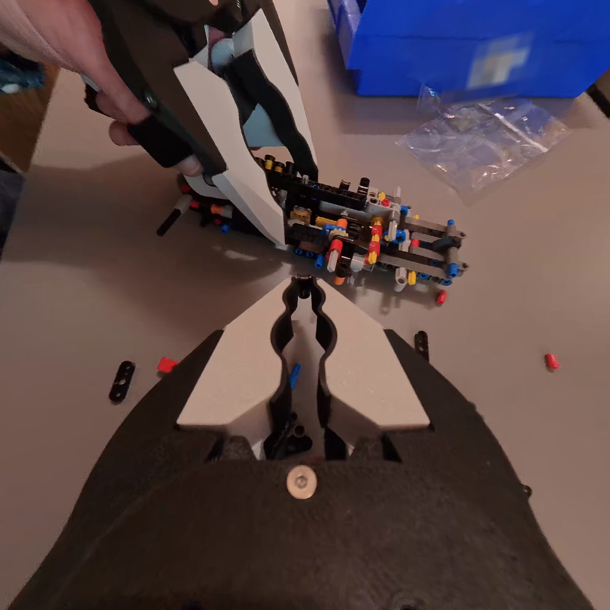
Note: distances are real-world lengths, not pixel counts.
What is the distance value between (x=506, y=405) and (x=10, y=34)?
1.093ft

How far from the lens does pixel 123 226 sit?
0.651 feet

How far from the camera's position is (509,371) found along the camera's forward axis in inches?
6.98

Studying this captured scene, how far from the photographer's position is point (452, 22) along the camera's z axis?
0.219 metres

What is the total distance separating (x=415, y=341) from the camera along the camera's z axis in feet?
0.585

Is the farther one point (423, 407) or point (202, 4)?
point (202, 4)

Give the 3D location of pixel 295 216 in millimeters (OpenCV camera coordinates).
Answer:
(-7, -66, 190)

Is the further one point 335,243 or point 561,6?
point 561,6

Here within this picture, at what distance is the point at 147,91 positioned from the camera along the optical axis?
0.101 meters

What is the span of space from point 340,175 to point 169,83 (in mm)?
158

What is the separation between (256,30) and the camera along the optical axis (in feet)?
0.439

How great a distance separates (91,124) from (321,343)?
11.77 inches

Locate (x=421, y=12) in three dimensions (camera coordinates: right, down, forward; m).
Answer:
(0.096, -0.241, 0.210)

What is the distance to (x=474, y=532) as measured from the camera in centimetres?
4.3

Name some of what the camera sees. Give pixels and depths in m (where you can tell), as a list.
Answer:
- blue pin (294, 374)
- crumpled clear plastic bag (482, 138)
- blue plastic bin (478, 49)
- beige table (98, 297): 0.176 m

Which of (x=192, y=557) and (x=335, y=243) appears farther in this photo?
(x=335, y=243)

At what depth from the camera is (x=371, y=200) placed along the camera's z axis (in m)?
0.180

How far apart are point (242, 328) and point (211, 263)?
0.380 feet
